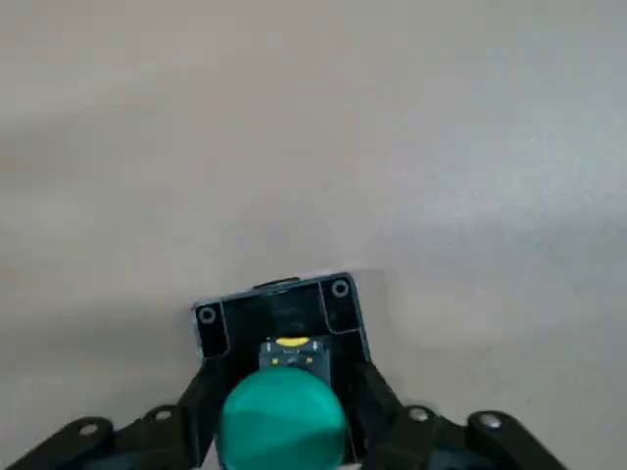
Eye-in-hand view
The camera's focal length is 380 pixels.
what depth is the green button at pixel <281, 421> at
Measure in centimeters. 12.1
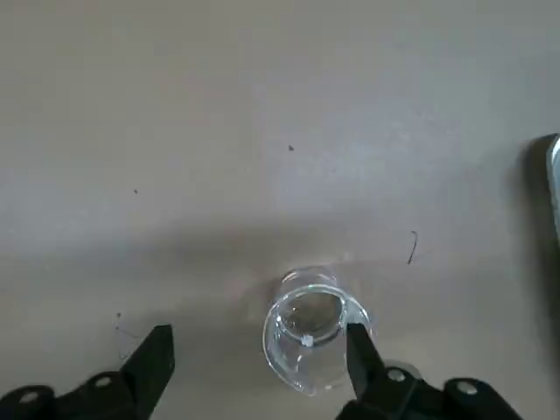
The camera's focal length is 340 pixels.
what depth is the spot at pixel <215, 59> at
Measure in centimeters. 21.0
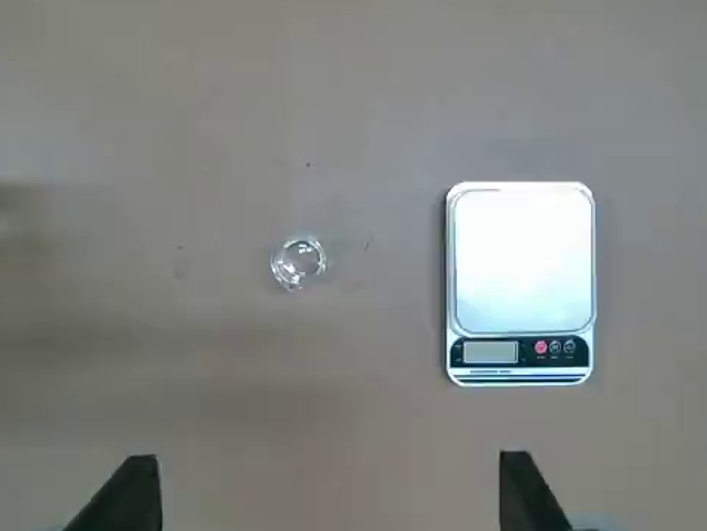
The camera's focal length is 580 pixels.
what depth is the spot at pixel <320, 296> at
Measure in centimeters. 59.0
